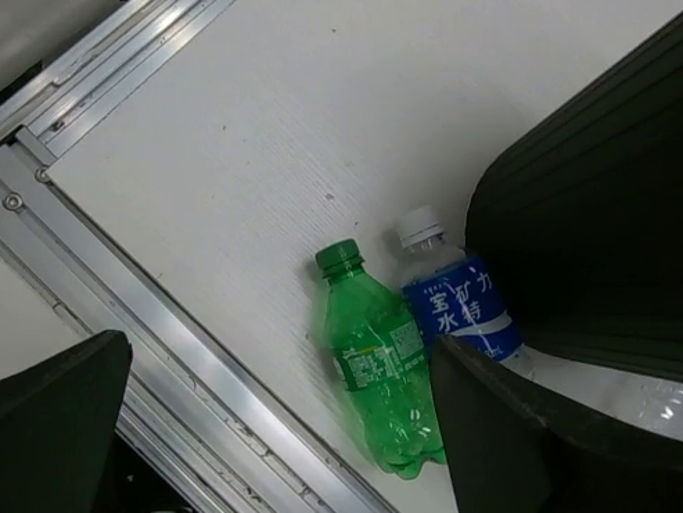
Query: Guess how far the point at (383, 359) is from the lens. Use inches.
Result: The point at (383, 359) sits 13.4 inches from the camera.
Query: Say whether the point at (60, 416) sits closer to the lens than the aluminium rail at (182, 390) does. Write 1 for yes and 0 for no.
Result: 1
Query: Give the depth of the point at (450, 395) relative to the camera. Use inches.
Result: Measured from the camera, the point at (450, 395) is 5.1 inches away.
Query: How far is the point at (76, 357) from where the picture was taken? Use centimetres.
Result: The distance from the camera to the point at (76, 357) is 11.6 centimetres.
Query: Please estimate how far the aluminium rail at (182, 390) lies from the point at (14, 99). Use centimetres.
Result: A straight line from the aluminium rail at (182, 390) to the point at (14, 99) would be 25.0 centimetres long.
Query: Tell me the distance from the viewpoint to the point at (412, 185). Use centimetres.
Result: The distance between the lens and the point at (412, 185) is 42.4 centimetres.
